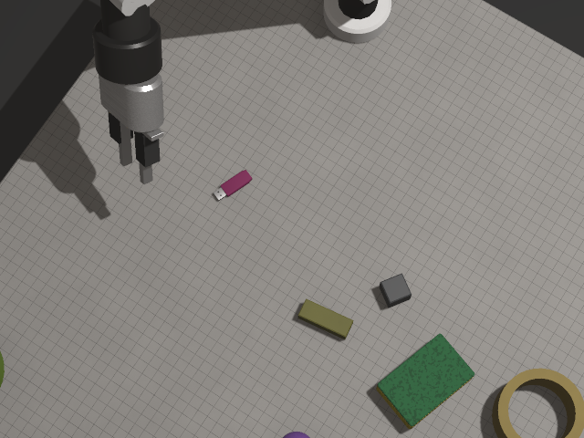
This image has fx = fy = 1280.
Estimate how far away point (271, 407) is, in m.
1.50
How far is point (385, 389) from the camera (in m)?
1.48
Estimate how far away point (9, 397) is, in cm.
150.9
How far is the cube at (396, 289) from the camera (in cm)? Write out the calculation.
Physical size ≈ 3.0 cm
Endpoints: (383, 295), (407, 285)
Size in pixels = √((407 − 383)² + (295 − 285)²) = 26 px
Depth = focal length × physical size / size in pixels = 1280 × 3.0 / 26 = 147.7 cm
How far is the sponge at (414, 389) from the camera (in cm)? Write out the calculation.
Physical size ≈ 10.0 cm
Endpoints: (391, 408), (457, 354)
Size in pixels = √((457 − 391)² + (408 − 354)²) = 85 px
Depth = focal length × physical size / size in pixels = 1280 × 10.0 / 85 = 150.6 cm
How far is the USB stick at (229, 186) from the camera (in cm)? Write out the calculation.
Physical size ≈ 4.8 cm
Endpoints: (216, 196), (248, 174)
Size in pixels = √((248 − 216)² + (196 − 174)²) = 39 px
Depth = focal length × physical size / size in pixels = 1280 × 4.8 / 39 = 157.5 cm
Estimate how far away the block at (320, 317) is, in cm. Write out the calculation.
Physical size ≈ 6.2 cm
Endpoints: (301, 308), (349, 330)
Size in pixels = √((349 − 301)² + (330 − 308)²) = 53 px
Depth = focal length × physical size / size in pixels = 1280 × 6.2 / 53 = 149.7 cm
